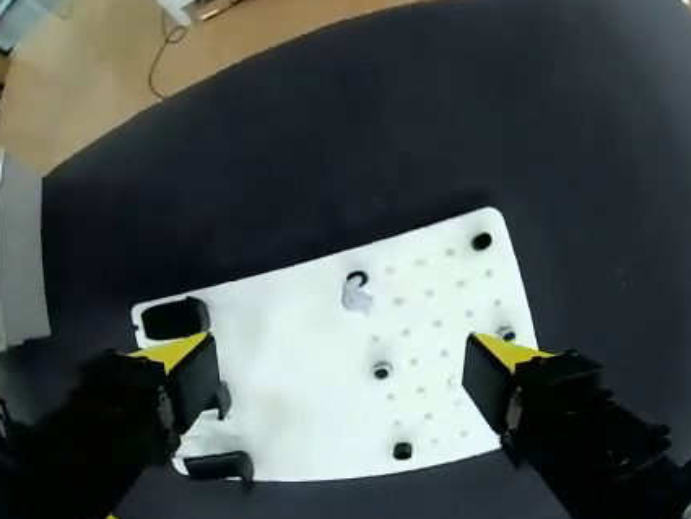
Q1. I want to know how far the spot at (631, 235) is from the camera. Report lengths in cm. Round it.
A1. 18

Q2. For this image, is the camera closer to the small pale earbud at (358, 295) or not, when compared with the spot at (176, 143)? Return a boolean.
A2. True

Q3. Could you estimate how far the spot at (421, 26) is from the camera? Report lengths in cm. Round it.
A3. 22

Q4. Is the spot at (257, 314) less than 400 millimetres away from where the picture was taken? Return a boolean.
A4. True

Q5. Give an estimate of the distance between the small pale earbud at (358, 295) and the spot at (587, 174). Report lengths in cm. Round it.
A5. 18

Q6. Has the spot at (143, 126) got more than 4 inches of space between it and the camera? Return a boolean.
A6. True

